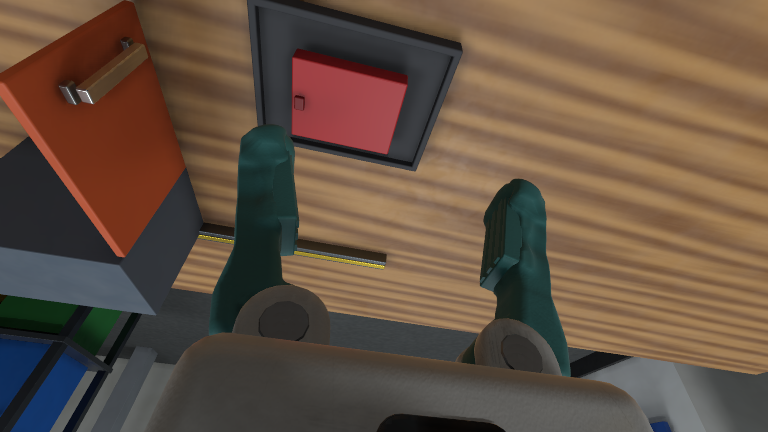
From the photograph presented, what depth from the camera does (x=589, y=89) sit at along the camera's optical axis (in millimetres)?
382

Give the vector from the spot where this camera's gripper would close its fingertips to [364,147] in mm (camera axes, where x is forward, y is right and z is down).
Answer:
(288, -29, -70)

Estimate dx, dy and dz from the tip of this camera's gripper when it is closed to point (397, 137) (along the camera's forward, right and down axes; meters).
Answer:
(0.312, 0.013, -0.088)

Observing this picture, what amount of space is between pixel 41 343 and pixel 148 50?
92.88 inches

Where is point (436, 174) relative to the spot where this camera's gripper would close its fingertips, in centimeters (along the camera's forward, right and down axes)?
(37.3, 7.4, -4.7)

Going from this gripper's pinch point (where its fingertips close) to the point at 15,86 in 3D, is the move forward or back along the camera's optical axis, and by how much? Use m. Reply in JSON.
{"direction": "forward", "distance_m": 0.113}

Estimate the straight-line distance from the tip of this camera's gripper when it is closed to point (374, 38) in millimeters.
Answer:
278

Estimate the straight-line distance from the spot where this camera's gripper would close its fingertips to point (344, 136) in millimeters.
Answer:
293

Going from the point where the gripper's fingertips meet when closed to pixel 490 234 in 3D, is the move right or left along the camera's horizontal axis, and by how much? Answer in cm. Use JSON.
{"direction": "right", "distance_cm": 3.2}

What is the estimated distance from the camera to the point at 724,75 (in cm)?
36.1

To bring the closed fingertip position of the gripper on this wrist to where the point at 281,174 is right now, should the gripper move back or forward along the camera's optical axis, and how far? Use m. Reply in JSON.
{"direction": "back", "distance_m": 0.027}

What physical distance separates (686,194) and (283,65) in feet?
1.947

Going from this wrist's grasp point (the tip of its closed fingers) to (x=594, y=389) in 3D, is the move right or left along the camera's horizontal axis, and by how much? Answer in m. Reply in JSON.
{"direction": "right", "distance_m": 0.029}

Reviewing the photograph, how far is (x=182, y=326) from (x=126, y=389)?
1.175 m

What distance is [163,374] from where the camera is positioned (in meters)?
4.410

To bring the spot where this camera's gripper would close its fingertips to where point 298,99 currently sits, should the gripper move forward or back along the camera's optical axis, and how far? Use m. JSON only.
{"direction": "forward", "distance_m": 0.236}

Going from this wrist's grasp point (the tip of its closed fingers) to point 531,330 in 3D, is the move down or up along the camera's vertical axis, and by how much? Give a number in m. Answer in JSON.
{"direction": "down", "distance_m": 0.041}

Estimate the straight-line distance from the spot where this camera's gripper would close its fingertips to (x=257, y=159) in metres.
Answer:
0.049

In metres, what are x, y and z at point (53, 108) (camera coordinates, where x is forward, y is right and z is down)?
(0.267, -0.267, -0.087)

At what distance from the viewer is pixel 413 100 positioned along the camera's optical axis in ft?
1.288
